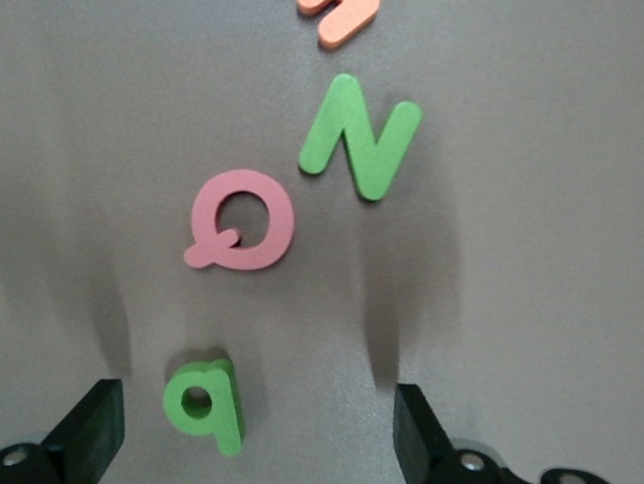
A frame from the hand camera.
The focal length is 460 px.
If the green letter located at (341, 118) and the pink letter located at (215, 246) traded places, would the pink letter located at (215, 246) end up to the right or left of the green letter located at (341, 118)? right
Would a block dropped immediately to the image-left of the green letter located at (341, 118) crowd the space between the green letter located at (341, 118) and the pink letter located at (215, 246)? yes
If a scanner read this picture from top to bottom, which of the pink letter located at (215, 246) or the green letter located at (341, 118) would get scanned first? the green letter
